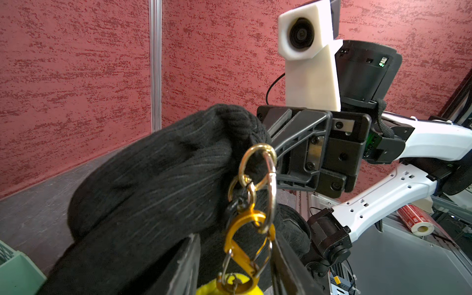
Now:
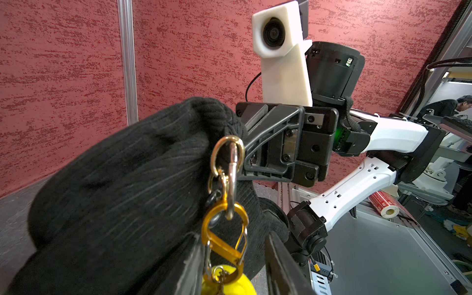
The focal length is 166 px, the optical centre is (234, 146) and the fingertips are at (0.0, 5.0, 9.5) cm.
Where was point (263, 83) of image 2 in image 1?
[286, 84]
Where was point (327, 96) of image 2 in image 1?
[356, 99]
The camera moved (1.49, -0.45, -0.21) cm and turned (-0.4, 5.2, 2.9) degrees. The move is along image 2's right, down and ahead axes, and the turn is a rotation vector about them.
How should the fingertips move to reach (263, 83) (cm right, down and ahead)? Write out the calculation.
Same point in image 1: (286, 84)
Lens distortion: small
With the camera's turn undone = (286, 84) rotated by (0.4, -5.2, -2.9) degrees = (267, 82)
Parallax in x = 267 - 263 = 4 px, too small to triangulate
Depth by eye ≈ 16.9 cm
Right of the camera ≈ 3.0 cm
Down from the camera ≈ -6.0 cm
Offset = (right, down, depth) - fingertips = (3.0, -6.0, 16.9) - (0.0, 5.0, 9.5) = (3.0, -11.0, 7.4) cm
Would the fingertips close on that exact spot? no
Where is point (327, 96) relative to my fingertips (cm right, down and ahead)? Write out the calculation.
Same point in image 1: (356, 99)
Lens distortion: small, but non-square pixels can throw off triangulation
Depth by eye ≈ 20.7 cm
Right of the camera ≈ 11.6 cm
Down from the camera ≈ -5.8 cm
Offset = (right, down, depth) - fingertips = (11.6, -5.8, 20.7) - (0.0, 5.0, 9.5) = (11.6, -10.8, 11.2) cm
Would the fingertips close on that exact spot? no
